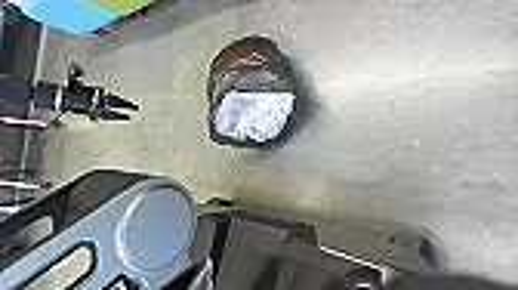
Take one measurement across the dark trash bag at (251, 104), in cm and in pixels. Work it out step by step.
Physical span ≈ 32.7 cm
Opposite edges: (251, 38), (251, 146)
Apparent span = 146 - 38 = 108 px
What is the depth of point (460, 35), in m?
0.646
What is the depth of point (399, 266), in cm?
43.8
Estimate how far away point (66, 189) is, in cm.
36.6
